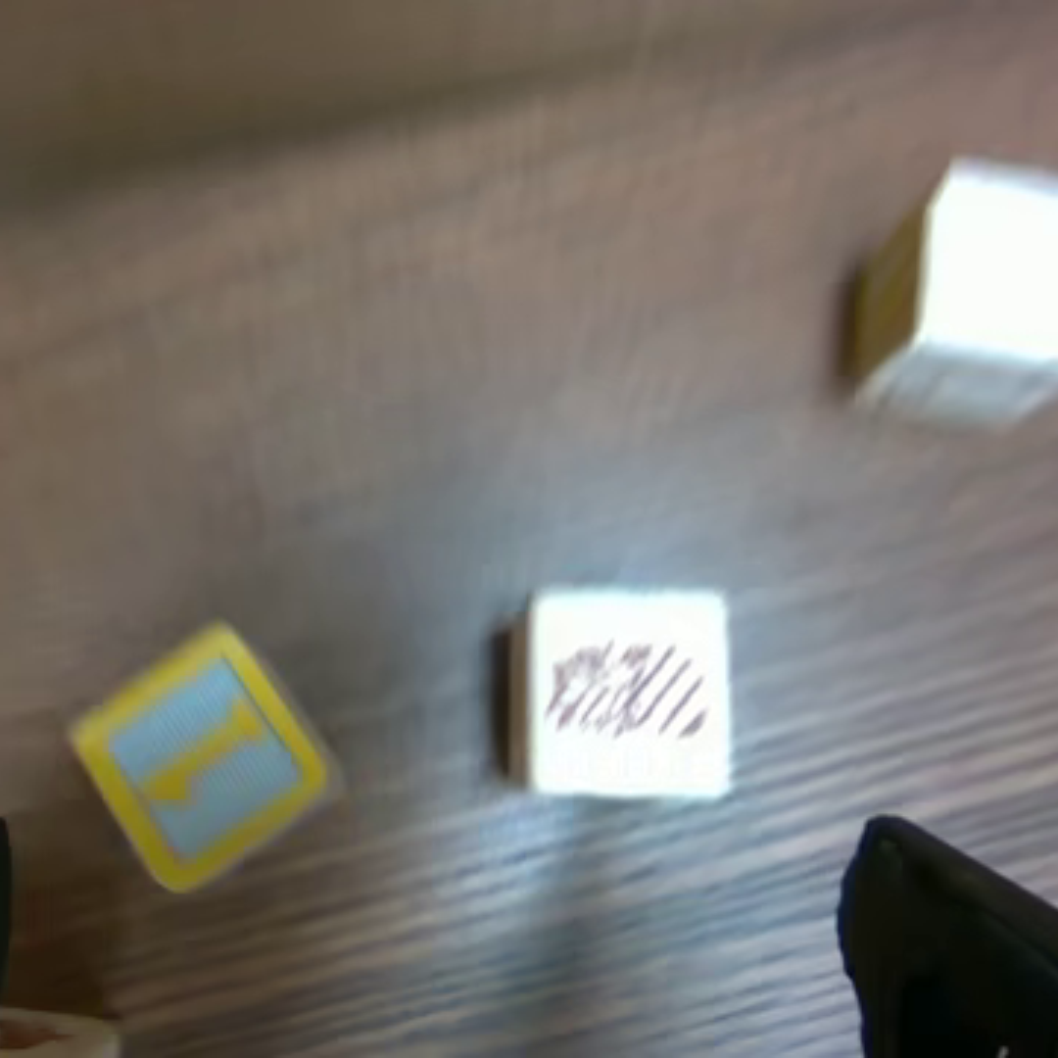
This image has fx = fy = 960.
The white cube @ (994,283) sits 158 millimeters from the camera.
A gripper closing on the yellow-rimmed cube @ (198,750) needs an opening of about 30 millimeters.
